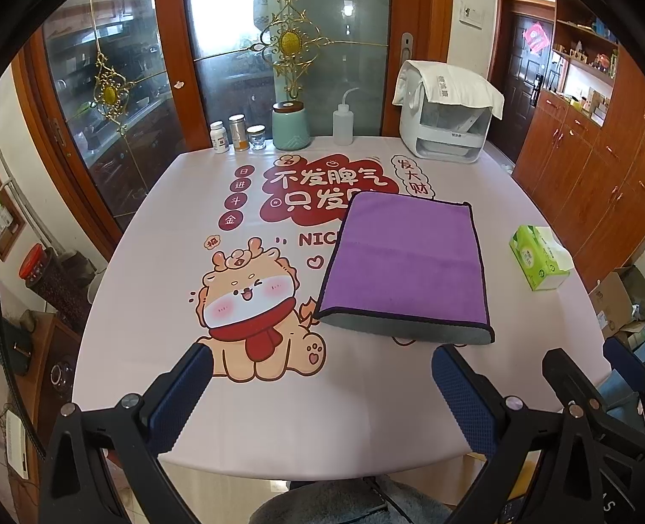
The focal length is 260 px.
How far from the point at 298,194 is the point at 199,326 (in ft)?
1.177

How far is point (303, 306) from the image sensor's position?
40.3 centimetres

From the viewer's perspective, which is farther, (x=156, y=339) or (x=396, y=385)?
(x=156, y=339)

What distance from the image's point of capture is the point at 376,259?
456 mm

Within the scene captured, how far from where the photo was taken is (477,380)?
0.075 metres

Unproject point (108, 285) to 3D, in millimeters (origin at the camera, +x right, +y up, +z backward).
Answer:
(-466, -46, -428)

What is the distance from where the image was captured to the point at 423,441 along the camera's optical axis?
0.268 metres

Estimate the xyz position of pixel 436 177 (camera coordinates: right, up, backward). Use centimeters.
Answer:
(31.3, 23.5, -64.4)

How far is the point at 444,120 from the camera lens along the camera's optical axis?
609 mm

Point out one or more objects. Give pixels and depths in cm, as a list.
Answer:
- squeeze bottle (343, 122): 69.4 cm
- pink printed tablecloth (152, 290): 42.2 cm
- purple towel (406, 260): 45.4 cm
- teal canister (290, 127): 66.6 cm
- white appliance (444, 120): 60.9 cm

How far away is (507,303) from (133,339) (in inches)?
26.87

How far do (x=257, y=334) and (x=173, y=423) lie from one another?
315 mm

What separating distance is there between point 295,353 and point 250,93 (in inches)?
30.33

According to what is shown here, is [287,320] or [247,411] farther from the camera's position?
[287,320]

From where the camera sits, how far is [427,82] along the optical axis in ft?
1.649

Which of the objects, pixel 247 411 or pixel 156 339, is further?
pixel 156 339

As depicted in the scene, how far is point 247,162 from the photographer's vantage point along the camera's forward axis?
0.694 metres

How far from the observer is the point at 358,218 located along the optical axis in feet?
1.718
